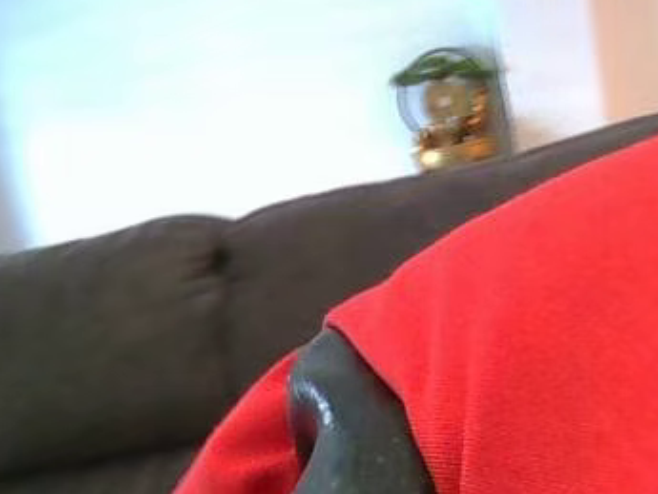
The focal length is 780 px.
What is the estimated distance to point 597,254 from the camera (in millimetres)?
65

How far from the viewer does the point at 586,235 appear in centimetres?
6.7

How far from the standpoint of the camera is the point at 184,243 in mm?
765

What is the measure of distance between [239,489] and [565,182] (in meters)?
0.057

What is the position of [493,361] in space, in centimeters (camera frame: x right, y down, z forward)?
(1.4, 0.9, 6.3)

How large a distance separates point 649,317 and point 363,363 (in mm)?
32

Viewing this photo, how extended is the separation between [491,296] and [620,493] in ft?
0.071

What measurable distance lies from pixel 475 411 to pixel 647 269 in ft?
0.060

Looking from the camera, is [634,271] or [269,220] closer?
[634,271]

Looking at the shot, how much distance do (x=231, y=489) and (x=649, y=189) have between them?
0.065 meters

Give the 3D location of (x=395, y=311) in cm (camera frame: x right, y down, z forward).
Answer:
(0.7, 0.7, 8.1)

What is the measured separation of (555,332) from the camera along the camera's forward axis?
0.062m

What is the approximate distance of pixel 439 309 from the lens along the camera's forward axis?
74 millimetres

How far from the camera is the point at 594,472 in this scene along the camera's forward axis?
54 millimetres

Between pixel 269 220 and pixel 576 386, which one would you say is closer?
pixel 576 386

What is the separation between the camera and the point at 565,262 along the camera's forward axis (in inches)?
2.60

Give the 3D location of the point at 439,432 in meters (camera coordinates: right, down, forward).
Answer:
(0.009, 0.016, 0.064)

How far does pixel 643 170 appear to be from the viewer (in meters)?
0.070

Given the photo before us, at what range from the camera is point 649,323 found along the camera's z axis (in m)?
0.058

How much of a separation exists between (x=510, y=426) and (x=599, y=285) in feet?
0.046
